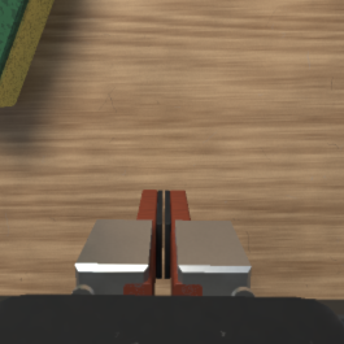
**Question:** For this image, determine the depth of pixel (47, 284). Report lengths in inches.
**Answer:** 8.8 inches or so.

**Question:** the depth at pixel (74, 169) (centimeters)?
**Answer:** 20.6 centimeters or so.

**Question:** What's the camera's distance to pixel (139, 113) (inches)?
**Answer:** Depth: 7.8 inches.

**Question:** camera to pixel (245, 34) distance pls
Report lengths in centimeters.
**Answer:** 18.9 centimeters.

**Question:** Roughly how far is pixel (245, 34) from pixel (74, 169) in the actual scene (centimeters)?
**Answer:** My estimate is 13.3 centimeters.

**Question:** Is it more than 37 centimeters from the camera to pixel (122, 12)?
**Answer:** No

